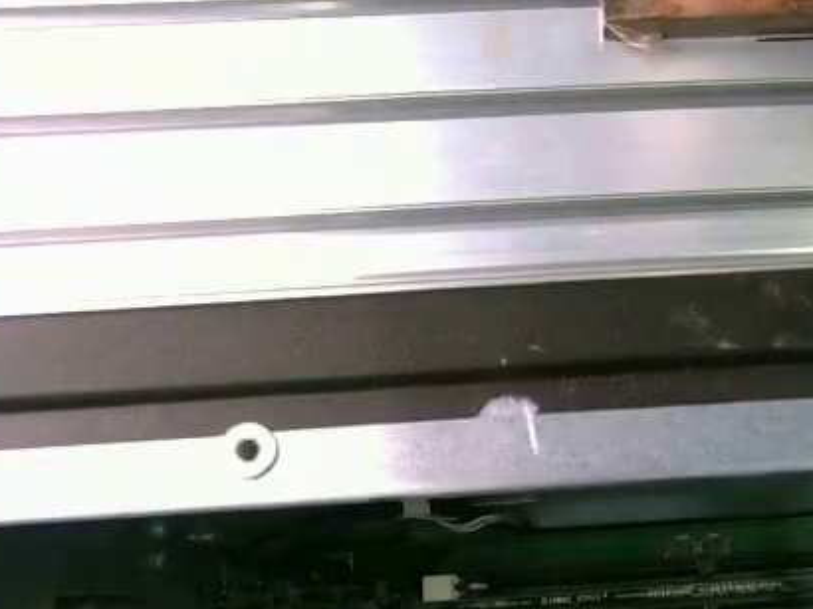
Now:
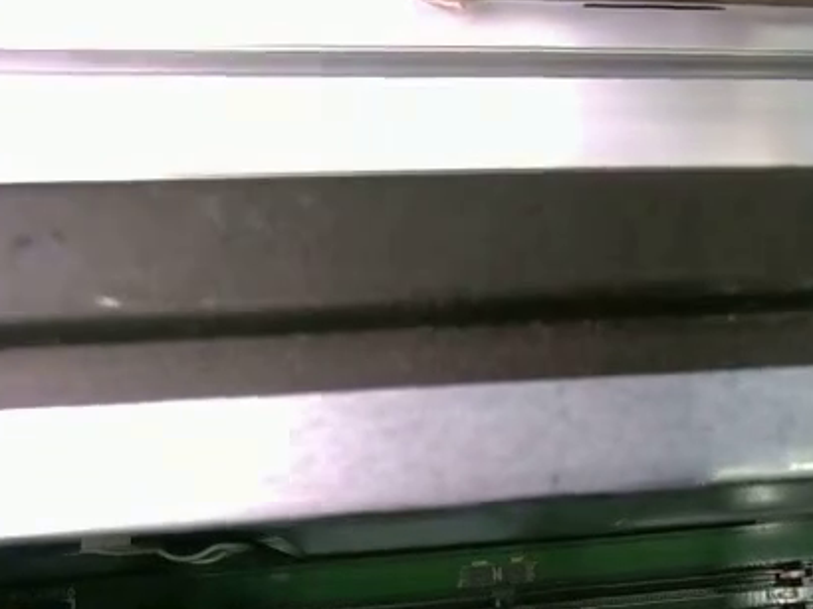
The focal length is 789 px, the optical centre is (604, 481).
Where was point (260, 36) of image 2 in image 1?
[482, 83]
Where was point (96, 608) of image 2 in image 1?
[370, 568]
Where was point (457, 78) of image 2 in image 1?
[647, 112]
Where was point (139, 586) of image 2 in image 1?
[404, 551]
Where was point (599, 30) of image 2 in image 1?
[773, 63]
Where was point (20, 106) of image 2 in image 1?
[294, 153]
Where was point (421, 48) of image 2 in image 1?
[616, 87]
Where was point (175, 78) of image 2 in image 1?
[413, 123]
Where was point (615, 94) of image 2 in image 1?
[788, 120]
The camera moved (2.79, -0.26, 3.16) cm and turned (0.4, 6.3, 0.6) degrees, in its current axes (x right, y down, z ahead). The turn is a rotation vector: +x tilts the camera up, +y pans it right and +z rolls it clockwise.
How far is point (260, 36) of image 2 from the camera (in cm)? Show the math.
In image 1: (482, 83)
Lens distortion: small
Without the rotation = (482, 83) rotated by (-0.4, -6.3, -0.6) degrees = (388, 82)
Shift in x = 388 - 260 = 128 px
Pixels from centre = 388 - 604 = -216 px
Depth = (focal length * move right - pixels from centre * move ahead) / shift = (789 * 2.79 - (-216) * 3.16) / 128 = (2201.31 - (-682.56)) / 128 = 2883.87 / 128 = 22.5 cm
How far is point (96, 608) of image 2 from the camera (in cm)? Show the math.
In image 1: (370, 568)
Lens distortion: small
Without the rotation = (370, 568) rotated by (-0.4, -6.3, -0.6) degrees = (273, 580)
Shift in x = 273 - 96 = 177 px
Pixels from centre = 273 - 604 = -331 px
Depth = (focal length * move right - pixels from centre * move ahead) / shift = (789 * 2.79 - (-331) * 3.16) / 177 = (2201.31 - (-1045.96)) / 177 = 3247.27 / 177 = 18.3 cm
